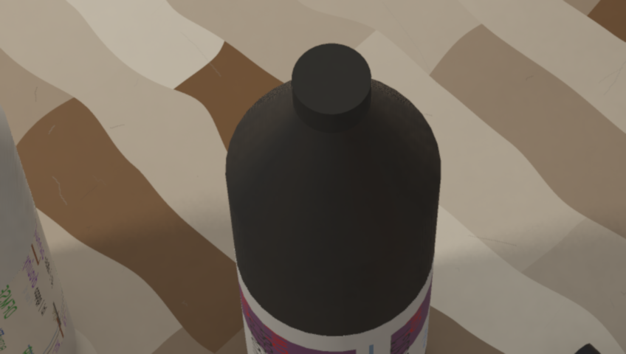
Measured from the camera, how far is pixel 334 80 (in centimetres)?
80.7

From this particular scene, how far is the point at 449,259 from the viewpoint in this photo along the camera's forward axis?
1.113 metres

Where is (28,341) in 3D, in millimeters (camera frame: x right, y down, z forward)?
(-132, 76, 1005)

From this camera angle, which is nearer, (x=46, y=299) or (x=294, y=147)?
(x=294, y=147)

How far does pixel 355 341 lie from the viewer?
93.9 cm

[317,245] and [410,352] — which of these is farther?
[410,352]

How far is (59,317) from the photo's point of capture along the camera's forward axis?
103.7 centimetres

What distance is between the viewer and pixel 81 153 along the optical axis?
1142 mm

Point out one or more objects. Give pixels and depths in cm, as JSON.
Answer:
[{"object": "bottle", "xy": [334, 212], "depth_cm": 84.4}]

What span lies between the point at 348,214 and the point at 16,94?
0.362 metres

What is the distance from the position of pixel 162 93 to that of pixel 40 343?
0.189 m

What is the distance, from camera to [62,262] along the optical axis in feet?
3.660

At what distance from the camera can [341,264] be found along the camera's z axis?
85.9 cm

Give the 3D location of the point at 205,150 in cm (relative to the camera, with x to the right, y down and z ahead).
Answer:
(-5.7, -1.4, 114.1)

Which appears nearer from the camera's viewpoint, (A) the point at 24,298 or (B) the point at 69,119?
(A) the point at 24,298

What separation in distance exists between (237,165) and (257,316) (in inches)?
4.30

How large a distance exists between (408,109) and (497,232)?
0.849 feet

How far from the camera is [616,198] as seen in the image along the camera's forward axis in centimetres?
112.6
